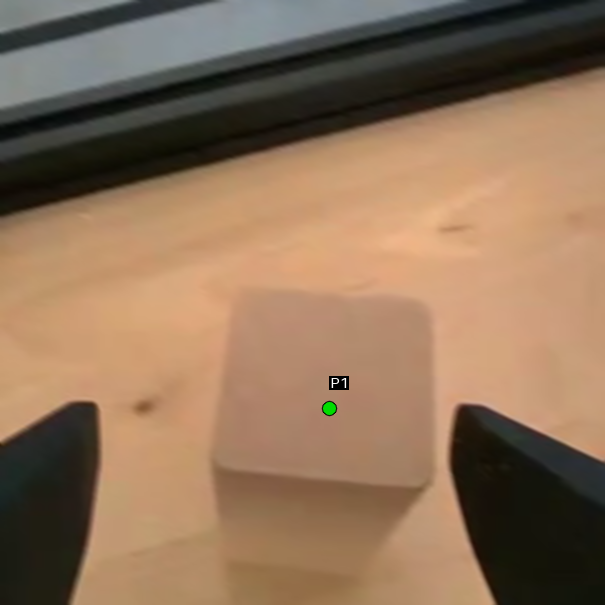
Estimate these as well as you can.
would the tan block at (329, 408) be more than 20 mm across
Yes.

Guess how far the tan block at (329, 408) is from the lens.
Depth: 99 mm.

